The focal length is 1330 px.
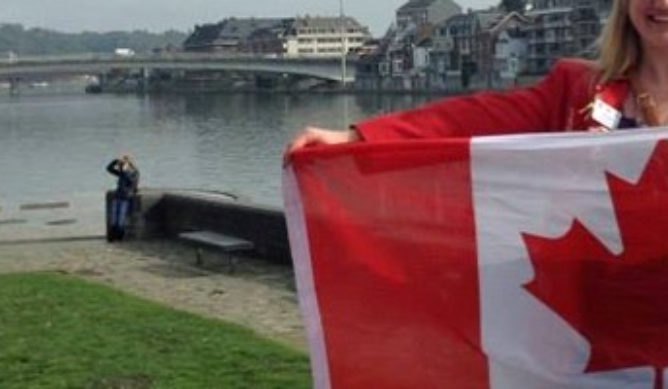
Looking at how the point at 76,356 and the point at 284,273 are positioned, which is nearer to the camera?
the point at 76,356

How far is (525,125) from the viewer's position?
3656 mm

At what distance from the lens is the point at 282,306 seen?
563 inches

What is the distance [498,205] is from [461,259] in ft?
0.64

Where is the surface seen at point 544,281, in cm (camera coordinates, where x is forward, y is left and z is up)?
(360, -57, -24)

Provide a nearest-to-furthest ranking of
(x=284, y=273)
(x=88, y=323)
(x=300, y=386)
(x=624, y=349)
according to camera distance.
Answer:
(x=624, y=349), (x=300, y=386), (x=88, y=323), (x=284, y=273)

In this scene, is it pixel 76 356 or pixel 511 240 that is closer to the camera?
pixel 511 240

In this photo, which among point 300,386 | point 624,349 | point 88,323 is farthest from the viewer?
point 88,323

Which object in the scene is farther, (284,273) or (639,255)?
(284,273)

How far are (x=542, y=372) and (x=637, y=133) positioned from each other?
0.69 meters

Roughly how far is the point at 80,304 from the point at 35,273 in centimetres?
365

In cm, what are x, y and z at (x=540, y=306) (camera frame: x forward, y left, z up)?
(359, -56, -30)

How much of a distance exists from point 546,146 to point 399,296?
0.63 meters

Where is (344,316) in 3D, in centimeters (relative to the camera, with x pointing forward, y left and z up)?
(386, -3, -35)

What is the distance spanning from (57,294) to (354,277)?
12.1m

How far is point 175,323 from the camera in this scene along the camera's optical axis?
13.0 meters

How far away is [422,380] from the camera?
3825 mm

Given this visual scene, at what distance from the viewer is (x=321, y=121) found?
262 feet

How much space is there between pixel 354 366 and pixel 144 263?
610 inches

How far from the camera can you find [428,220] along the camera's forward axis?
149 inches

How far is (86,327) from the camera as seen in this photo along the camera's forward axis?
42.4 feet

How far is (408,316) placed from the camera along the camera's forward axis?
3836 millimetres

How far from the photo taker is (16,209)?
29968 mm
